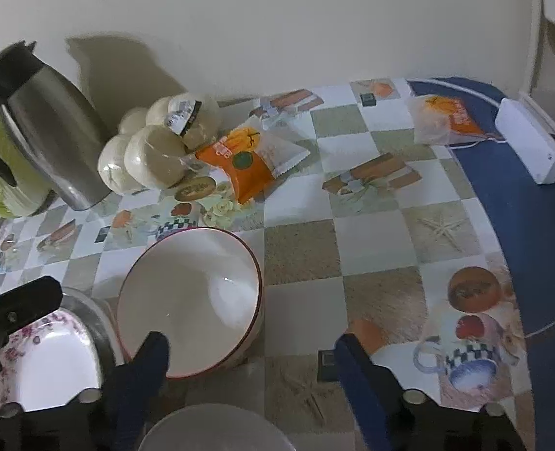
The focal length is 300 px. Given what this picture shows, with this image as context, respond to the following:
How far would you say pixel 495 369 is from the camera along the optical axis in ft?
0.544

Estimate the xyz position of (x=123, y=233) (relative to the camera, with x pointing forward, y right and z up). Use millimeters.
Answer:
(326, -184, -7)

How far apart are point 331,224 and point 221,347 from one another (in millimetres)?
146

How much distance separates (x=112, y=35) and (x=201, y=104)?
18.9 centimetres

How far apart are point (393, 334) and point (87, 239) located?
1.222 ft

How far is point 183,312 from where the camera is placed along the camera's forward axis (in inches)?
9.90

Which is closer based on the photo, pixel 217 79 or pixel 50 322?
pixel 50 322

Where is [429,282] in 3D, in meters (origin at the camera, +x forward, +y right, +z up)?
(0.219, 0.125, -0.043)

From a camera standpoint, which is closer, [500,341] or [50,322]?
[500,341]

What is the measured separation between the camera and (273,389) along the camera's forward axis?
19.8cm

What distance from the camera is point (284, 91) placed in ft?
1.389

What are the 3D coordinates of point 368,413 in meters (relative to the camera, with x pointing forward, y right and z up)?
(0.074, 0.029, -0.055)

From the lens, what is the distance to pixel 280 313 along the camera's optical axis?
0.766 feet

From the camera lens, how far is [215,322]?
24.0 cm

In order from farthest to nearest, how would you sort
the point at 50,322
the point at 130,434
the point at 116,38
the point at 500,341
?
the point at 116,38 → the point at 50,322 → the point at 500,341 → the point at 130,434

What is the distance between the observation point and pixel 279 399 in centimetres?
19.3

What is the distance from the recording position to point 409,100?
0.342m

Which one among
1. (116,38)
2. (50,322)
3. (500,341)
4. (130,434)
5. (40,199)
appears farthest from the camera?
(40,199)

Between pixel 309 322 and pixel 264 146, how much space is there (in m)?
0.181

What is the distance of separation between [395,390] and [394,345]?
13.9 cm

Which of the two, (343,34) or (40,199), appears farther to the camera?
(40,199)

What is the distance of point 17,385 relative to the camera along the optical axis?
0.189 m

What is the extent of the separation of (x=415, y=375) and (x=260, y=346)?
123 mm
